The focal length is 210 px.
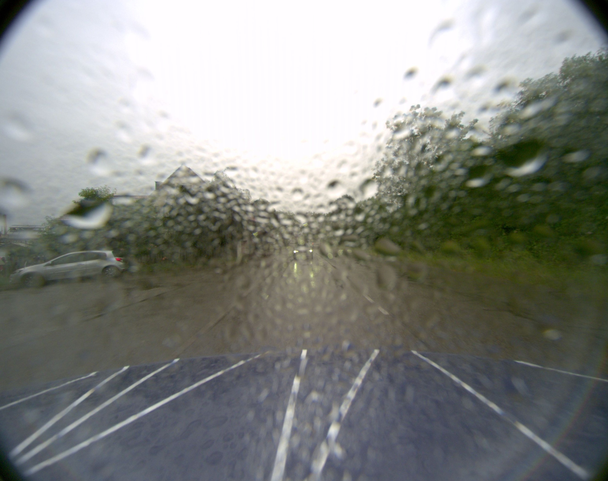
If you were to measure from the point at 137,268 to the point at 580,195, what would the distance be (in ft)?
70.4

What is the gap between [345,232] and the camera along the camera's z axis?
36.1 meters

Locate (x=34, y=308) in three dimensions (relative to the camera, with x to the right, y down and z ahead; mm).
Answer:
(-7657, 1852, 6034)

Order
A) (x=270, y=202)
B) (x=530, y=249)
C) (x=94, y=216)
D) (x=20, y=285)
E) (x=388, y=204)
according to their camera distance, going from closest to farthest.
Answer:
(x=530, y=249) < (x=20, y=285) < (x=94, y=216) < (x=388, y=204) < (x=270, y=202)

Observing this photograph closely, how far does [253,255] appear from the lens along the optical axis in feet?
78.4

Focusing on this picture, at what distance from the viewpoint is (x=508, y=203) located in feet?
30.9

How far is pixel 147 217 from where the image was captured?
14939mm

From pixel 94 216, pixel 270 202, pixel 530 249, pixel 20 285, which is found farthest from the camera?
pixel 270 202

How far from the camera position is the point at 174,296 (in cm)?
703

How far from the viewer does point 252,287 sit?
7.89 meters

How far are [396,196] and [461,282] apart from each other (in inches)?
453

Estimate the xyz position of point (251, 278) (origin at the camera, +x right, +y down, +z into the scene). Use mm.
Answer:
(-2459, 1647, 9783)

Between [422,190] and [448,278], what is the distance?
7.33 metres

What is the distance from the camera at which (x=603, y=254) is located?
609 centimetres

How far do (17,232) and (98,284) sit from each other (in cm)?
4265

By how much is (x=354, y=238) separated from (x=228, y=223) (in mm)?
19872

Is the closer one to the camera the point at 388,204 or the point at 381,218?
the point at 388,204

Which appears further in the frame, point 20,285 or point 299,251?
point 299,251

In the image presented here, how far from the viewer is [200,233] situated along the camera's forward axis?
49.8 feet

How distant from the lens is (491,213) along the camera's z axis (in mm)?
11179

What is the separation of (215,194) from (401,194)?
54.4ft

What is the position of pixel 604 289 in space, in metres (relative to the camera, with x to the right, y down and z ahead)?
(7.30, 1.13, 5.21)

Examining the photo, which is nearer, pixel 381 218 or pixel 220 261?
pixel 220 261
